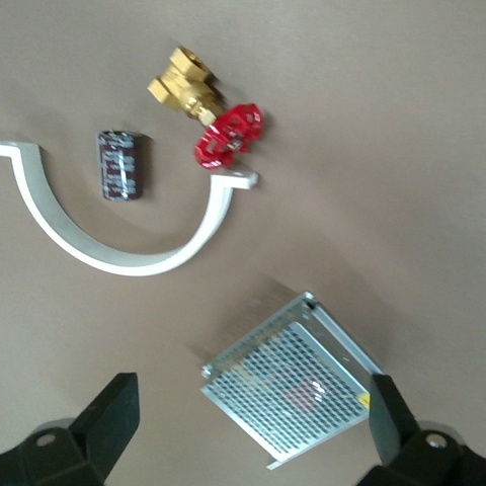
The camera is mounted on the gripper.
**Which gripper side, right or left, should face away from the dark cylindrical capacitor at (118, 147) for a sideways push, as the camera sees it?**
Right.

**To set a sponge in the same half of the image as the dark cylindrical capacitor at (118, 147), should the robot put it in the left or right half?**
Left.

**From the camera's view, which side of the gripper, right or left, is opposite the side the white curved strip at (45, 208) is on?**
Right.

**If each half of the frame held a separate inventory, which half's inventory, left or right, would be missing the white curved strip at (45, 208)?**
Right.

